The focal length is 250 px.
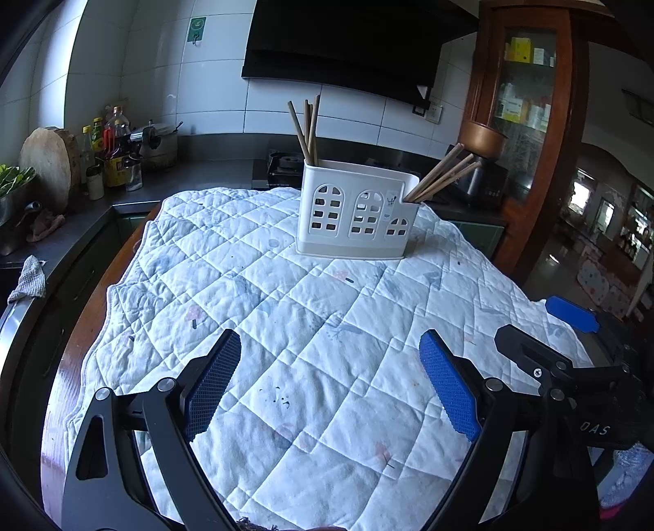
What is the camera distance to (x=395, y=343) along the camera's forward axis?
0.278 metres

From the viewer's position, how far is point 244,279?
330 mm

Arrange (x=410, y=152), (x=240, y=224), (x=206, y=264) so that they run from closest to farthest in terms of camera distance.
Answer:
1. (x=206, y=264)
2. (x=240, y=224)
3. (x=410, y=152)

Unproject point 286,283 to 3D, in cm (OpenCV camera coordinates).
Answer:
(-5.9, 2.6, 33.9)

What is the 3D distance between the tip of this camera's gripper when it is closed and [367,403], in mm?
129

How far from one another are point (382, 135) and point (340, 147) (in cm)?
24.1

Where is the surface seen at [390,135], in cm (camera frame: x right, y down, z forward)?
(31.3, -66.4, 115.8)

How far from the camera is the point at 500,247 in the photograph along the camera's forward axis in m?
1.052

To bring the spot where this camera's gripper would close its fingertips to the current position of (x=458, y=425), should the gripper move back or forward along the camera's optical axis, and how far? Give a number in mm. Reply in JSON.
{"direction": "back", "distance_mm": 66}

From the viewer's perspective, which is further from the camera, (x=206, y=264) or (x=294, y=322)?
(x=206, y=264)

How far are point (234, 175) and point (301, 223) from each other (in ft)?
1.844

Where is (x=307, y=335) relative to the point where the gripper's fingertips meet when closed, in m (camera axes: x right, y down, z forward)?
(-0.024, 0.044, 0.139)

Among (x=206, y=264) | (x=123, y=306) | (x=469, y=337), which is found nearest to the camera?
(x=123, y=306)

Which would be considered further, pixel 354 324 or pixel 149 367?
pixel 354 324

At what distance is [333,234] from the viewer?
39.0cm

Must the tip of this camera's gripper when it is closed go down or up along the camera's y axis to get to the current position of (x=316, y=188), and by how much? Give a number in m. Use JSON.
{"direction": "up", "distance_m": 0.141}

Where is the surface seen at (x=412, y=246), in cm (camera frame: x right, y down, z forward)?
(16.6, -3.5, 49.1)

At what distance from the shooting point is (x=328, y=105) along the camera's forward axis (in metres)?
1.001

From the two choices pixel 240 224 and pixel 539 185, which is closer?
pixel 240 224

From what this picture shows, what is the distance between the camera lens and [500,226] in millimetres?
973

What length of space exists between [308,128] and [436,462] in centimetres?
44.1

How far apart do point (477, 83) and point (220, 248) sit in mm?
1559

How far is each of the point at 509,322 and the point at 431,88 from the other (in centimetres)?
117.7

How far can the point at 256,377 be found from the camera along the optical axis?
0.706 ft

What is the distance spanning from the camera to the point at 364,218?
1.244ft

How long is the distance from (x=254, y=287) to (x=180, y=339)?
121 millimetres

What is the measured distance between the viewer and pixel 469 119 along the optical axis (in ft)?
3.663
